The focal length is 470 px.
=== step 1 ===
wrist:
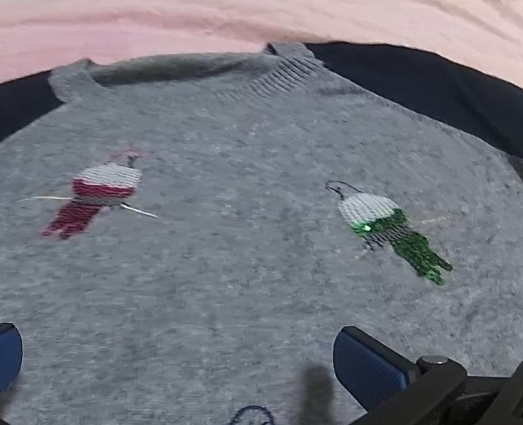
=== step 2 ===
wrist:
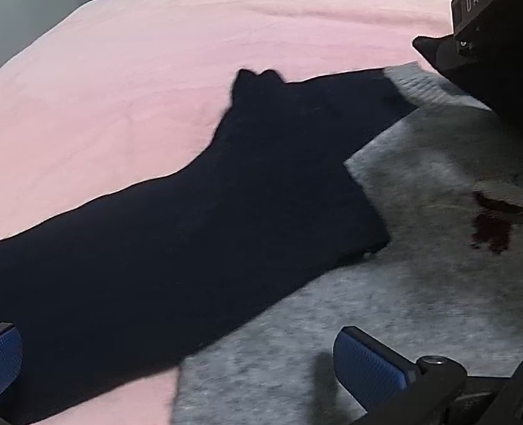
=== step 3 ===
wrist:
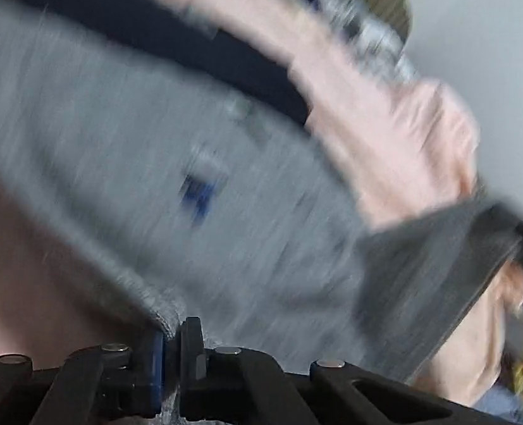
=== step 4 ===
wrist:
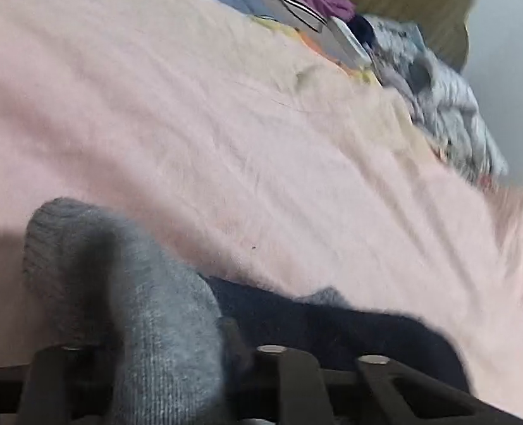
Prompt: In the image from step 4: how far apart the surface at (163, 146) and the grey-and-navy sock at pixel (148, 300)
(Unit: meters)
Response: 0.160 metres

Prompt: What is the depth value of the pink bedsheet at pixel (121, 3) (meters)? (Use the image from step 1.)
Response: 0.427 metres

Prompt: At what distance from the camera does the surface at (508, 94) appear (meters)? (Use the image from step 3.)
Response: 2.230 metres

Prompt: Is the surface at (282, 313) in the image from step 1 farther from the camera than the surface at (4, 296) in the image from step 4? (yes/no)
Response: yes

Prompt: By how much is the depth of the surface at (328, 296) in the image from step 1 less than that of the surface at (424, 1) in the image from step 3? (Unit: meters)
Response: 2.193 metres

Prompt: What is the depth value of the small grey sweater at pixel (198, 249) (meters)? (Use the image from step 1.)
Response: 0.206 metres

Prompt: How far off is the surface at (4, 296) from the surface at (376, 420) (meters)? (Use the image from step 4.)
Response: 0.128 metres

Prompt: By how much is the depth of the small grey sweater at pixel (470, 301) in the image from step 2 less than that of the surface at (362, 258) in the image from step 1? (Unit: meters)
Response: 0.028 metres

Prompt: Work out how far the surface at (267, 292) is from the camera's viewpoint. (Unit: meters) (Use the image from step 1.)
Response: 0.190 metres

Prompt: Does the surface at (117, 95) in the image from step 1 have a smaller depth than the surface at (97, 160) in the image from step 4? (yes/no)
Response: no

